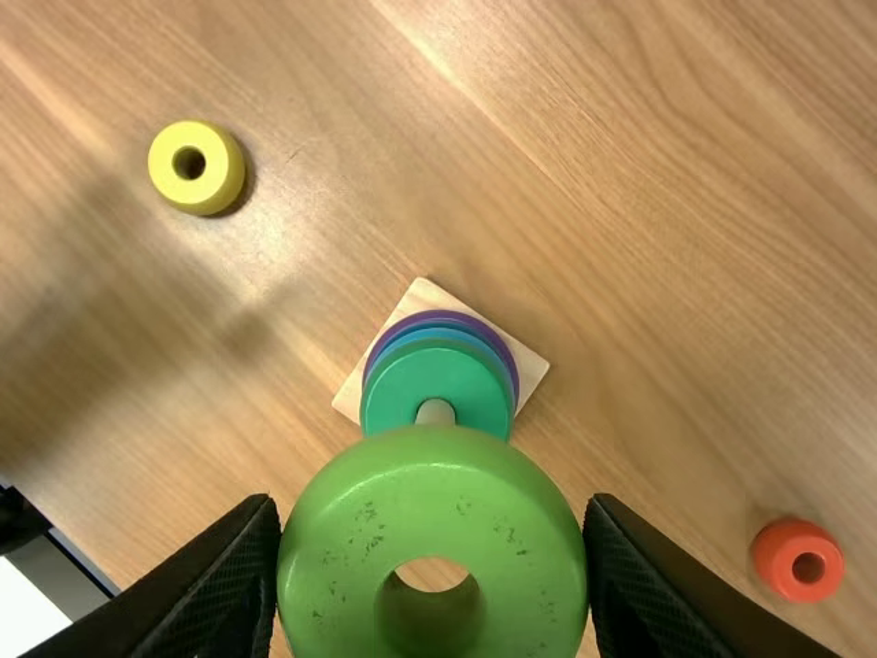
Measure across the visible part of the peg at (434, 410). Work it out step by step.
True size ≈ 1.4 cm
Endpoints: (419, 410), (454, 412)
Size in pixels = √((454 − 419)² + (412 − 410)²) = 35 px
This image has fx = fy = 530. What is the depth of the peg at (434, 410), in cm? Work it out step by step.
Depth = focal length × true size / size in pixels = 530 × 1.4 / 35 = 21.2 cm
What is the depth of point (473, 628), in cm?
8.9
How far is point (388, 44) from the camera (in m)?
0.29
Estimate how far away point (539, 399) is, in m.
0.30
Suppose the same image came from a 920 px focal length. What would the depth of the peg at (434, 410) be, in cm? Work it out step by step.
Depth = focal length × true size / size in pixels = 920 × 1.4 / 35 = 36.8 cm
